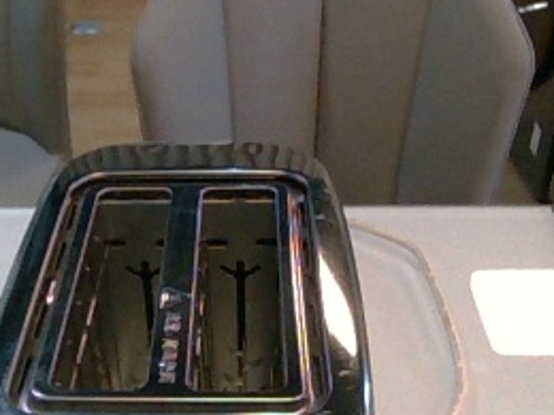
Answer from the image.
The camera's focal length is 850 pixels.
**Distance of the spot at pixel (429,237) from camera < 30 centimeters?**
no

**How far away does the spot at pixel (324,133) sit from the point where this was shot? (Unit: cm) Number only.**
117.0

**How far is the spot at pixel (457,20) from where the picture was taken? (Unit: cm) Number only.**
107.0

